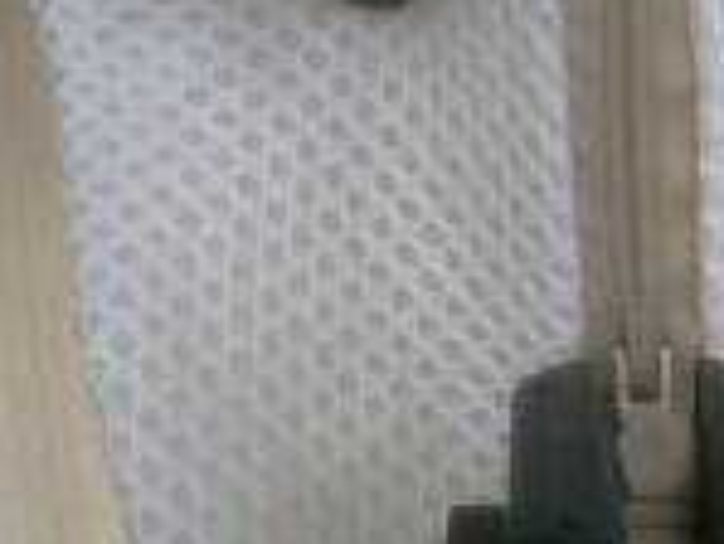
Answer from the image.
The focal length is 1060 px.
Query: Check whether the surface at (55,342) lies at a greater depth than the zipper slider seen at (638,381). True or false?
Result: True.
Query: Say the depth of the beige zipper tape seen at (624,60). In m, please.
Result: 0.104 m.
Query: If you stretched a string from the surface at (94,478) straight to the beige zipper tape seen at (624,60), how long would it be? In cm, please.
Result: 9.3 cm.
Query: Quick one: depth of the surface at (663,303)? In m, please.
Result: 0.096 m.
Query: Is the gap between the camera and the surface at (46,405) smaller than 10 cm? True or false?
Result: False.
